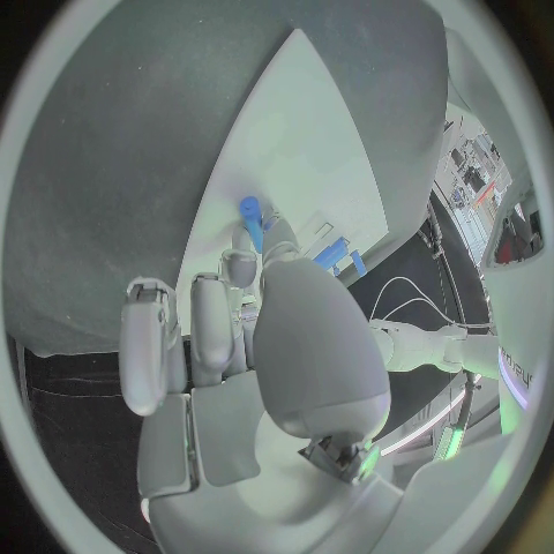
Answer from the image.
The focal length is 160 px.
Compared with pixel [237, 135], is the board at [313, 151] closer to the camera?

No

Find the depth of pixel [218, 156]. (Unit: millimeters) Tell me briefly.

From the viewpoint of this photo, pixel [218, 156] is 80 mm away.

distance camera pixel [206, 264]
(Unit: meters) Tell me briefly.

Pixel [206, 264] sits 0.148 m from the camera.

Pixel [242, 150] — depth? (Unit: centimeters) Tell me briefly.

Pixel [242, 150] is at a depth of 8.0 cm.

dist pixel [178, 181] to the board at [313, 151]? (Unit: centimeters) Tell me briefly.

A straight line from pixel [178, 181] to the board at [313, 151] would be 9.2 cm long.

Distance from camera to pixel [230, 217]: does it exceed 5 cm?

Yes

